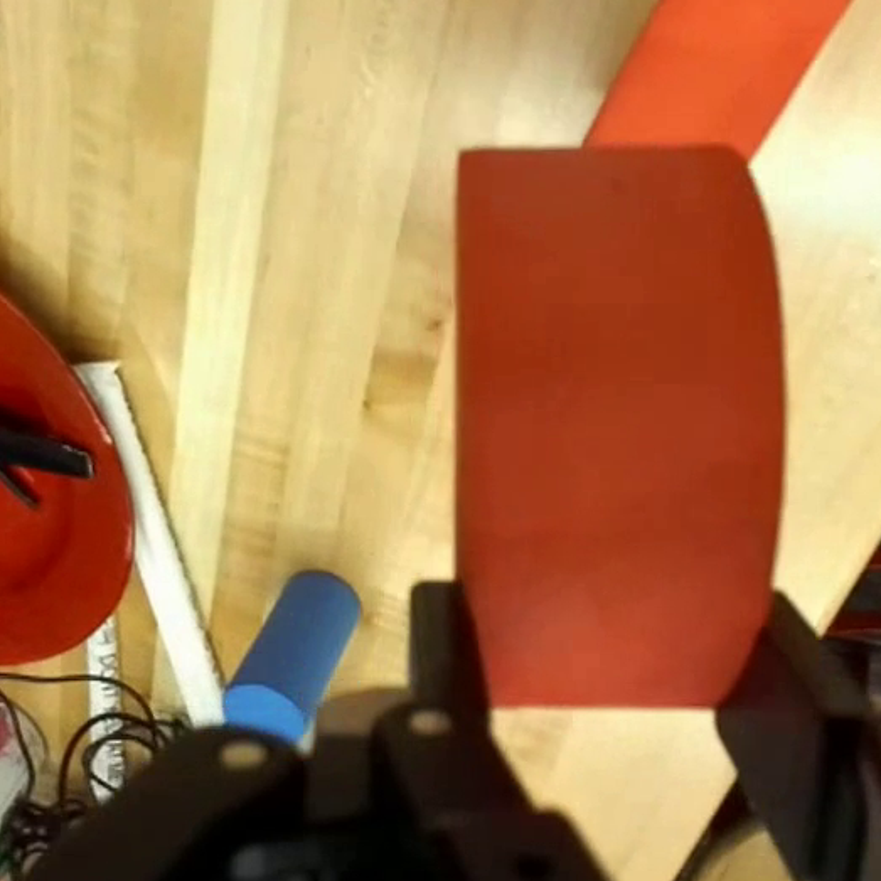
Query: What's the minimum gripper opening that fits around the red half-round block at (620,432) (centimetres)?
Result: I'd say 3.9 centimetres.
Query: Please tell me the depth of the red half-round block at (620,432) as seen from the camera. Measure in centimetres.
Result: I'd say 14.9 centimetres.
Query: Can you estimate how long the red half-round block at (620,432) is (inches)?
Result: My estimate is 2.9 inches.
